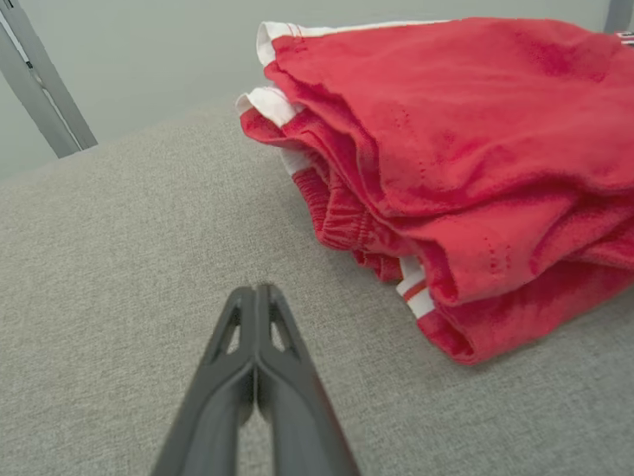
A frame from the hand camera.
Query: Estimate the camera's range to pixel x=191, y=16. Use centimeters. Answer in a sentence.
Result: From the look of it, pixel x=191, y=16 is 63.5 cm from the camera.
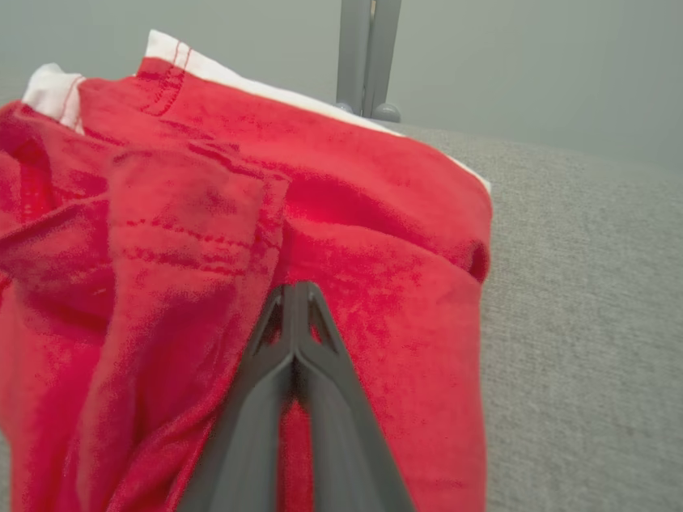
Query: Estimate the camera's range to pixel x=587, y=55. Use centimeters. Answer in a sentence.
Result: From the look of it, pixel x=587, y=55 is 49.7 cm from the camera.
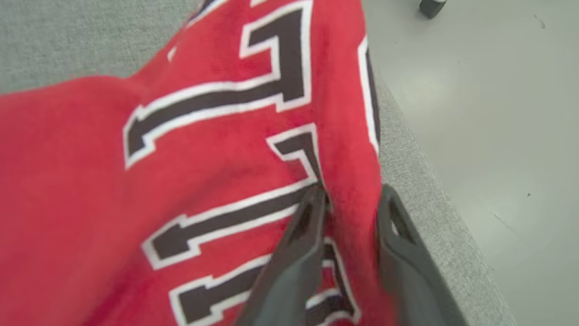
Query: Estimate the camera's range to pixel x=65, y=82. Use centimeters. Answer in a sentence.
Result: From the look of it, pixel x=65, y=82 is 12.7 cm from the camera.
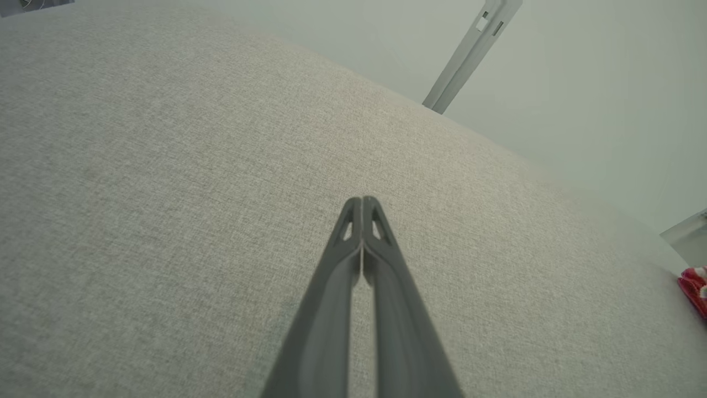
Query: Estimate the camera's range to pixel x=596, y=361. Use centimeters. Answer in a sentence.
Result: From the look of it, pixel x=596, y=361 is 19.7 cm from the camera.
